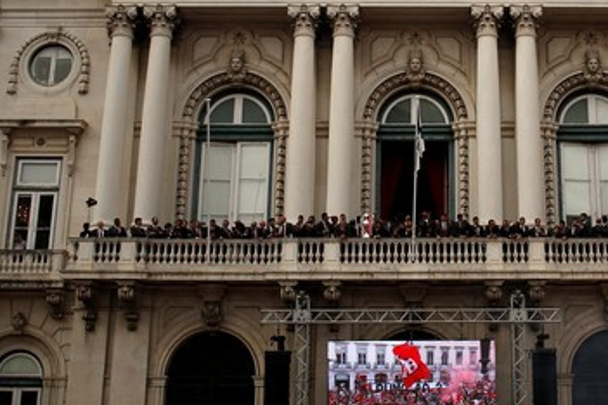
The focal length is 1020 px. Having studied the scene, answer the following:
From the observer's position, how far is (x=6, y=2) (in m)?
32.8

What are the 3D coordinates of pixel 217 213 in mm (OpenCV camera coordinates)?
(-2569, 319, 31314)

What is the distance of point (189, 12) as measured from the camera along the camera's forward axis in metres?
31.3

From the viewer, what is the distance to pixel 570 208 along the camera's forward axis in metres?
30.2

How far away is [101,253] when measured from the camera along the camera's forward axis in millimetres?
28347

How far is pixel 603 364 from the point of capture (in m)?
27.7

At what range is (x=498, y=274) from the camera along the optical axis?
2673 centimetres

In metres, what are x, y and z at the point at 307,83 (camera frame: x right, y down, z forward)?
(0.11, -3.48, 29.89)

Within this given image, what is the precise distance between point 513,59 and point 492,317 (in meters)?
8.15

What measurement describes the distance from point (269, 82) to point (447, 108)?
557 cm

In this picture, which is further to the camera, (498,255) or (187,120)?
(187,120)

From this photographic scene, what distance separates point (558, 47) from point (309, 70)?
25.8 ft

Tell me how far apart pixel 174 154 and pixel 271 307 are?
5999mm

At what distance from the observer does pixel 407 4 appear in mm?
30027

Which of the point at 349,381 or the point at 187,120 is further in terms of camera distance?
the point at 187,120

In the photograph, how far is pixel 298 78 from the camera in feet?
98.3

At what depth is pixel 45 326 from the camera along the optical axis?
29.8 m

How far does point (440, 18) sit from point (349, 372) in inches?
441

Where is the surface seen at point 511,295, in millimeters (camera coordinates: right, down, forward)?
(5510, 2471, 26829)

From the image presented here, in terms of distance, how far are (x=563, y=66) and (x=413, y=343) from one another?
10367 mm
